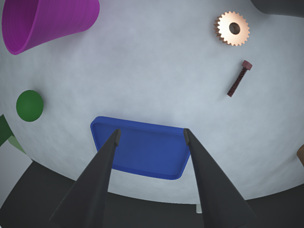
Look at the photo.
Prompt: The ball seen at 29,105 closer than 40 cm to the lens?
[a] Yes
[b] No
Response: a

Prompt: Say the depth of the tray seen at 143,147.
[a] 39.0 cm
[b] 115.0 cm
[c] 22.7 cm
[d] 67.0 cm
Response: c

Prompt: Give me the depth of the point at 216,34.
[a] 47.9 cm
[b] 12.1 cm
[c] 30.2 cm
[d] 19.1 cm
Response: b

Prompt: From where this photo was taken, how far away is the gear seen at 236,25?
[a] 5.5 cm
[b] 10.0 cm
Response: b

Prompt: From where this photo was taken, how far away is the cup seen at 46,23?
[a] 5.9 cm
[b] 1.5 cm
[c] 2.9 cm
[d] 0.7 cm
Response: a

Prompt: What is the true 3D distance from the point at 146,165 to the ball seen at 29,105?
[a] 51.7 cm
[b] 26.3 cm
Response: b

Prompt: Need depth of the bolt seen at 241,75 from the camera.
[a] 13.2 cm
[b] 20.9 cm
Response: a

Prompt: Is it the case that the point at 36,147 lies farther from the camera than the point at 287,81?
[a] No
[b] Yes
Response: b

